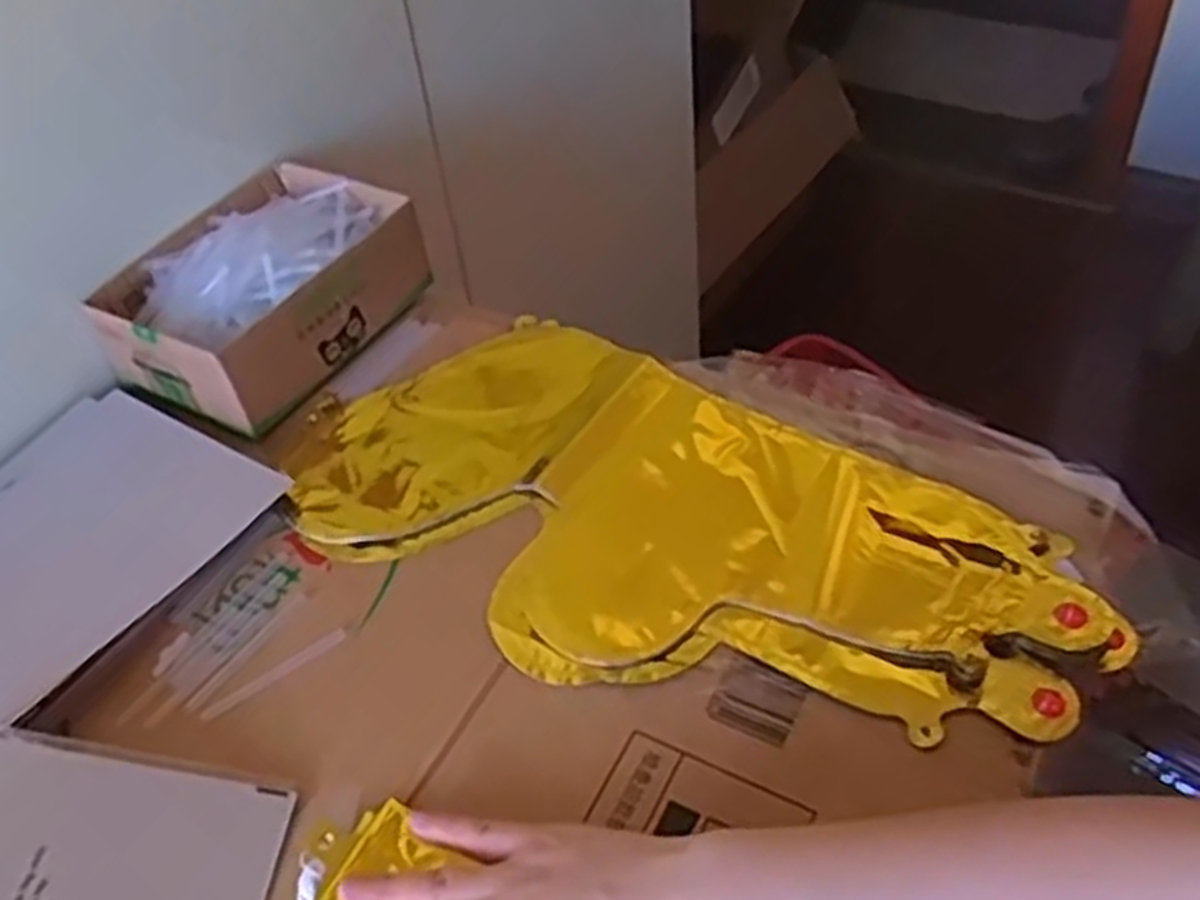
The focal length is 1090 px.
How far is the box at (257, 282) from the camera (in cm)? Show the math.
Opposite edges: (148, 393), (397, 192)
Physical size ≈ 20.9 cm
Apparent size = √((397 − 148)² + (393 − 192)²) = 320 px
Depth = focal length × physical size / apparent size = 1090 × 20.9 / 320 = 71.2 cm
